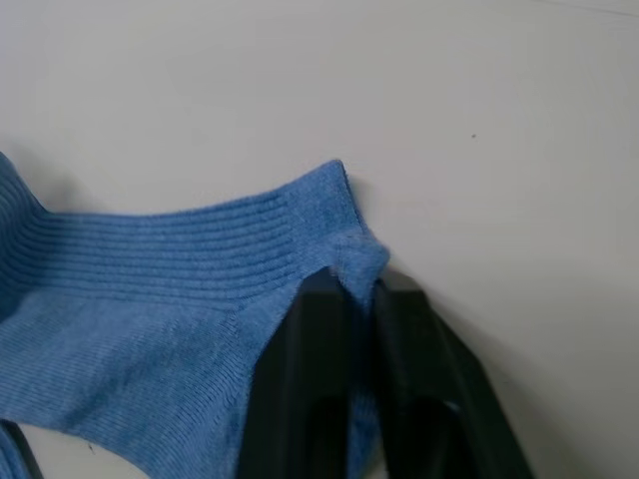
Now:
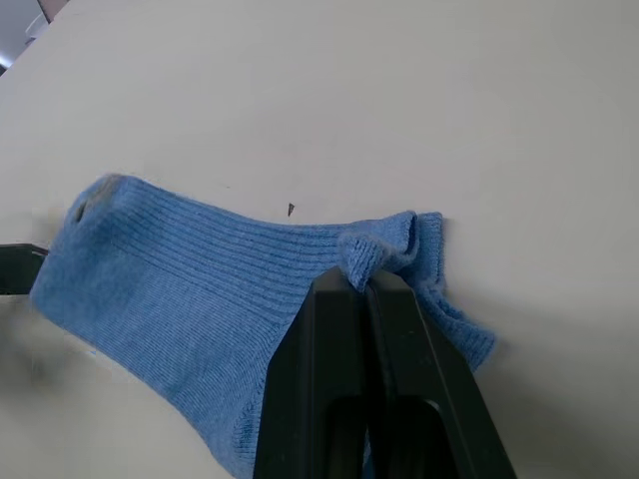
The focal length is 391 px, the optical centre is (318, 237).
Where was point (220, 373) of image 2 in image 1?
moved
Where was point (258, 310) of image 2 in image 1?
moved
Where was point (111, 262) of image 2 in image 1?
out of view
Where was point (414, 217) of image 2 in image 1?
moved
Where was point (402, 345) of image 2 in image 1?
on the gripper
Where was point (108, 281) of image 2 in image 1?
out of view
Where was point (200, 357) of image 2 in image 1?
moved
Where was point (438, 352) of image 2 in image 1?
on the gripper
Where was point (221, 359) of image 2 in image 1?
moved
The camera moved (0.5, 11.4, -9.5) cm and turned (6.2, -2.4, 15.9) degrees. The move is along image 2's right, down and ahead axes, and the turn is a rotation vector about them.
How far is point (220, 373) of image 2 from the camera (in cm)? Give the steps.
Match in image 1: it moved, so can't triangulate
Estimated depth ≈ 13.2 cm
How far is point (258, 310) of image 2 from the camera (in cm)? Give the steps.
Match in image 1: it moved, so can't triangulate
Estimated depth ≈ 13.6 cm
